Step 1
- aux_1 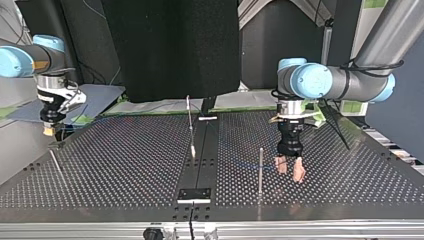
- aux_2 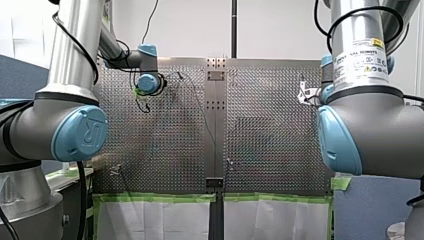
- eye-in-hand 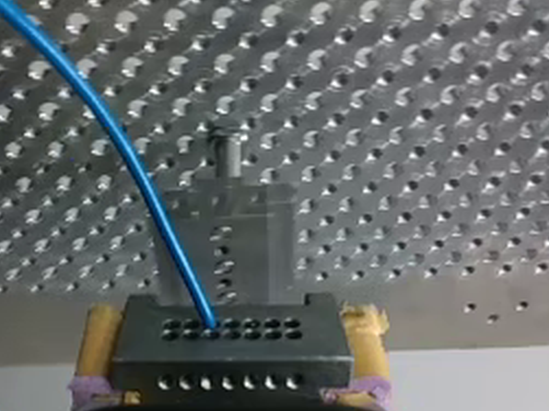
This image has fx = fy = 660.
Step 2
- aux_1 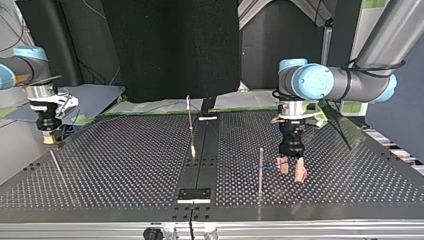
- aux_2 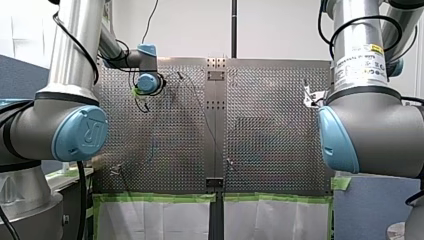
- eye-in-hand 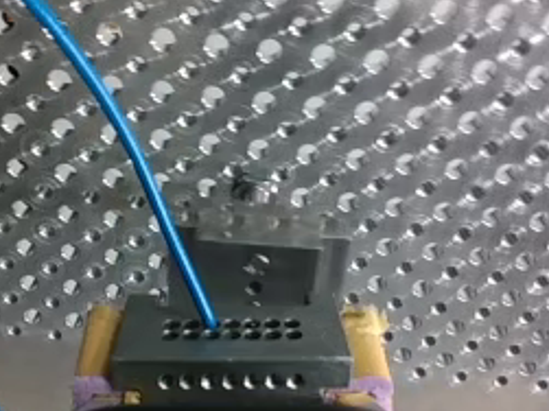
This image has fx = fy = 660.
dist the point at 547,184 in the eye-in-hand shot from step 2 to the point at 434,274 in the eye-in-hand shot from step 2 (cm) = 5.9
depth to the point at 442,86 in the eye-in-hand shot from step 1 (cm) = 29.9
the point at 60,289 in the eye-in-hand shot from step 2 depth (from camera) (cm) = 30.1
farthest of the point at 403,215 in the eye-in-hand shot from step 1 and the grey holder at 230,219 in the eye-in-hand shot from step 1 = point at 403,215 in the eye-in-hand shot from step 1
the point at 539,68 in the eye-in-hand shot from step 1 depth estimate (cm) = 29.7
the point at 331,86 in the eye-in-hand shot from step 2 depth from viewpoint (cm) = 25.5
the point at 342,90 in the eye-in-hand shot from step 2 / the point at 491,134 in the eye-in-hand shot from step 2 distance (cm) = 6.1
